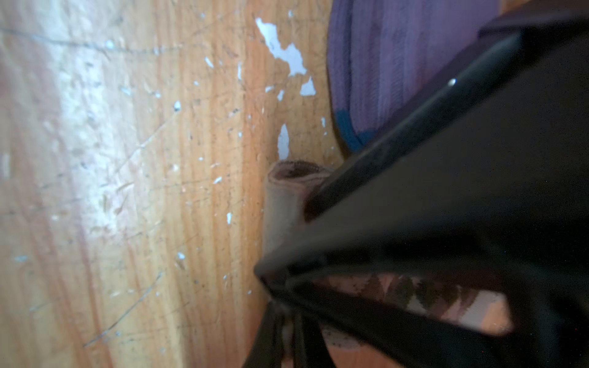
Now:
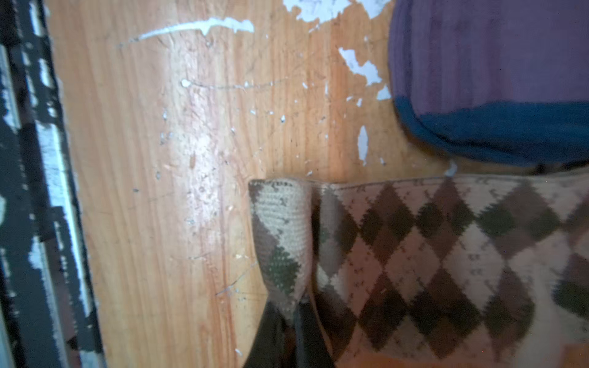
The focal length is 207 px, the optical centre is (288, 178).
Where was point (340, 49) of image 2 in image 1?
[258, 20]
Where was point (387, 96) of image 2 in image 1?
[312, 91]
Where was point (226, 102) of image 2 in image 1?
[72, 69]
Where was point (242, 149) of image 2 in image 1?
[110, 147]
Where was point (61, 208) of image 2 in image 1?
out of view
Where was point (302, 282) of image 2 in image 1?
moved
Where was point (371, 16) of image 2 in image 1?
out of view
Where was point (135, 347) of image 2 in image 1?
out of view
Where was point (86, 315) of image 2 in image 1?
out of view
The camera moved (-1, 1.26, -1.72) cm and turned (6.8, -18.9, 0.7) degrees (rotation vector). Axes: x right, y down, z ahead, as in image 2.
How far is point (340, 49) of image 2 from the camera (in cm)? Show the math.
Match in image 1: (258, 20)
Lens distortion: small, but non-square pixels can throw off triangulation
Depth ~ 9.3 cm
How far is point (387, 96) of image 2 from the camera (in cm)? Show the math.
Match in image 1: (312, 91)
Lens distortion: small
Without the rotation = (312, 91) rotated by (-6.8, 18.9, -0.7) degrees = (383, 111)
Shift in y = 111 - 96 = 15 px
Pixels from centre = 111 - 178 = -67 px
Depth = (focal length * move down - pixels from centre * move ahead) / shift = (207 * 1.26 - (-67) * (-1.72)) / 15 = (260.82 - 115.24) / 15 = 145.58 / 15 = 9.7 cm
